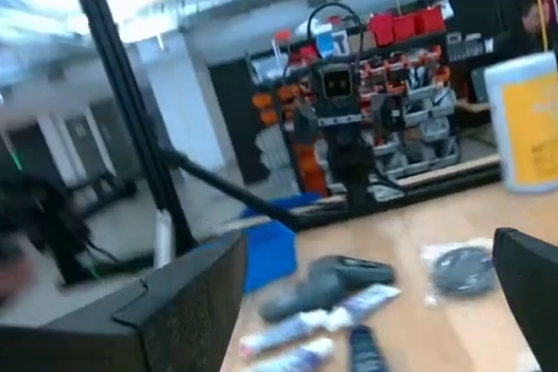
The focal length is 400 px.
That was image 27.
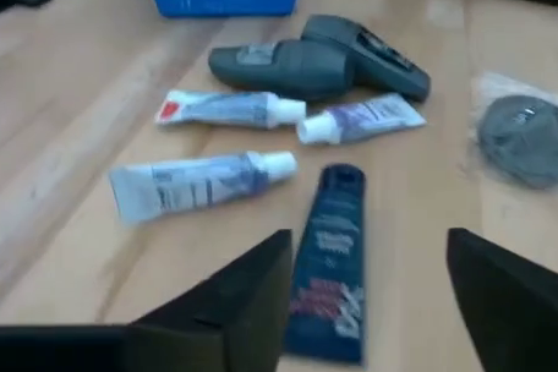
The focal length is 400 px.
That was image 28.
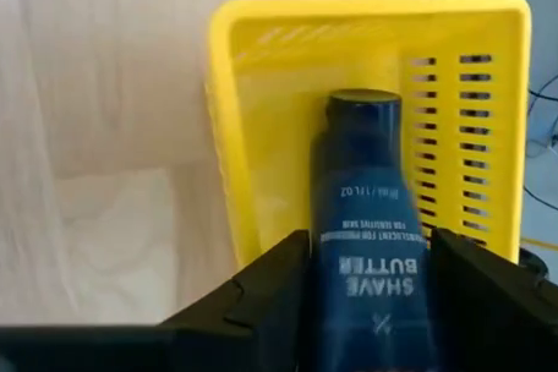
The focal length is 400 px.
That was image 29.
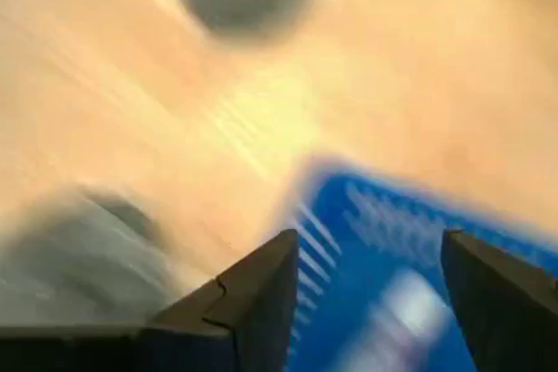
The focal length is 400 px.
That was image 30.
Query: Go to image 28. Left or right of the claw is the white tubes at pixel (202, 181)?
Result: Left.
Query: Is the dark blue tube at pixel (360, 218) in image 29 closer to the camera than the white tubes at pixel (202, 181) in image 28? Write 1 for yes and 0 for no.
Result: 1
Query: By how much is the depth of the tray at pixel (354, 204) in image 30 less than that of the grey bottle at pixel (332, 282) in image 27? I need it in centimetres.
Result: 26.1cm.
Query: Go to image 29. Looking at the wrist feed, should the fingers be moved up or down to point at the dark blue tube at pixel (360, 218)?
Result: Up.
